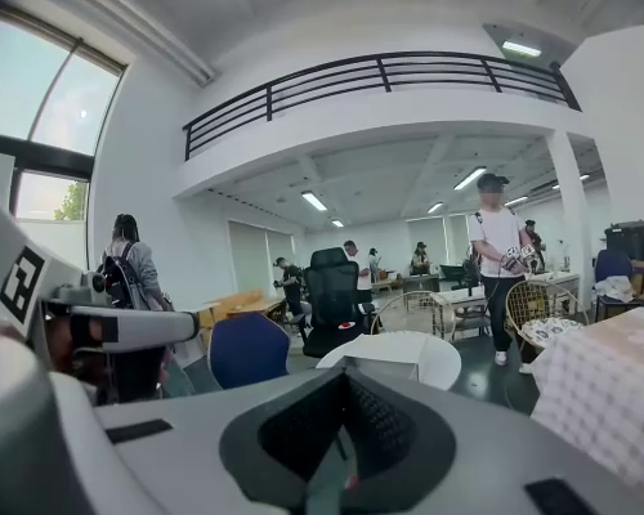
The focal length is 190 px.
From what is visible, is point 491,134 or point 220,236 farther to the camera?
point 220,236

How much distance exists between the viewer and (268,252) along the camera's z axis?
5.217m

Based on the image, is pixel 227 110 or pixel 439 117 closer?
pixel 439 117

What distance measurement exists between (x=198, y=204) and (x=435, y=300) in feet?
12.459

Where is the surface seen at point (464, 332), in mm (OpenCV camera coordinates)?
(1706, 896, 1863)

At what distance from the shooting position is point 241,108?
243.9 centimetres

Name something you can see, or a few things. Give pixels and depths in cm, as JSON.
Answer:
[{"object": "table", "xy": [389, 349], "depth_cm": 52.7}]

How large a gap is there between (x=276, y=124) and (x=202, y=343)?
3.031 metres

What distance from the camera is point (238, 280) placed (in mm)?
3928

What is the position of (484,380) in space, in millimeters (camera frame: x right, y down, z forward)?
(1301, 987, 1061)

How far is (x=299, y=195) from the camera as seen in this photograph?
13.772 ft

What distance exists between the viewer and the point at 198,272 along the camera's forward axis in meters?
2.946

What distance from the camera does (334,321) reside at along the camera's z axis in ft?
5.546

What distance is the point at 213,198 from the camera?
3406 mm

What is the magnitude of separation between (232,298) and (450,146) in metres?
4.543

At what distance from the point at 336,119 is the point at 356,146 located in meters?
0.754

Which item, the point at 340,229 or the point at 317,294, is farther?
the point at 340,229

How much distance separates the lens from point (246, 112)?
2401mm
